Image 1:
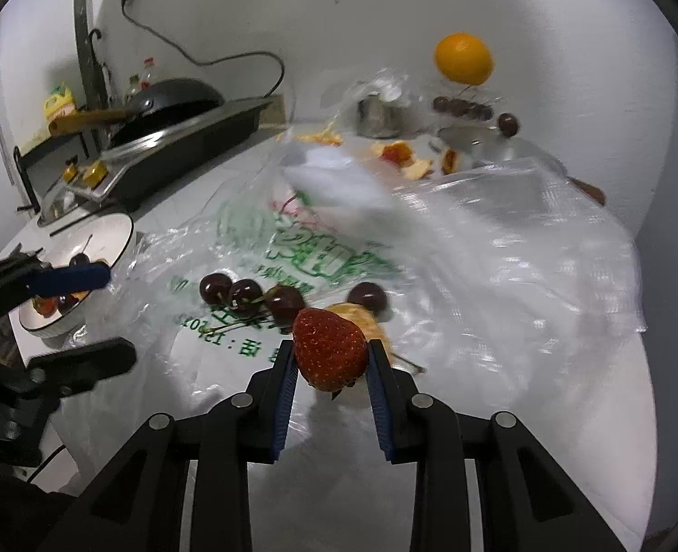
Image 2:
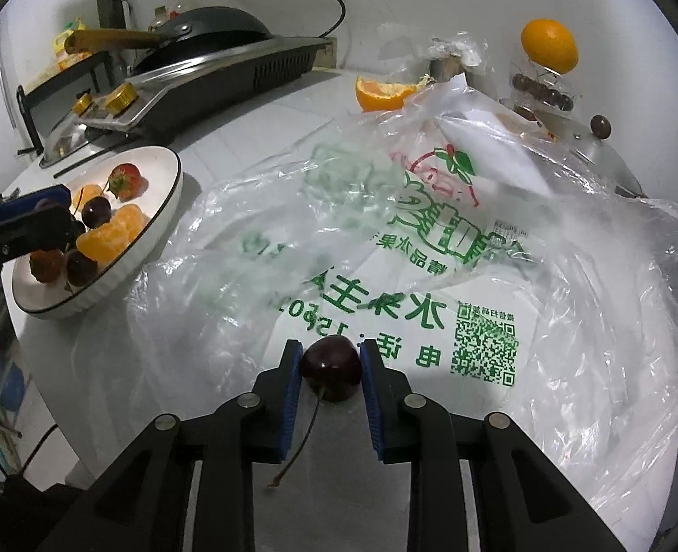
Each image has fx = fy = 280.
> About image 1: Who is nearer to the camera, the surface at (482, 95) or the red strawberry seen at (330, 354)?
The red strawberry seen at (330, 354)
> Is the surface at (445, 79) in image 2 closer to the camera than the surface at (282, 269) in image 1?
No
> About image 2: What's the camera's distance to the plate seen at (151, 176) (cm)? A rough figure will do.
Around 20 cm
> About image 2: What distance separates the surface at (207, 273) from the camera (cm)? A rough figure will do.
Around 15 cm
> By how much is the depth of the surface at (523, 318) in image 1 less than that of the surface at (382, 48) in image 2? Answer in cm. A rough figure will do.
26 cm
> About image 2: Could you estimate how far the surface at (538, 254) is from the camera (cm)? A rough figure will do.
Around 15 cm
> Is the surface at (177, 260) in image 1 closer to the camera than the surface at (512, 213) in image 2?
No
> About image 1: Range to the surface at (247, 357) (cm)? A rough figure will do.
Around 17 cm
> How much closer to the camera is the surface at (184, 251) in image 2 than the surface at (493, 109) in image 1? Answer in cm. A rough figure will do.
17 cm
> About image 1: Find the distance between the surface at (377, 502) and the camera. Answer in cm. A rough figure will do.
Around 10 cm
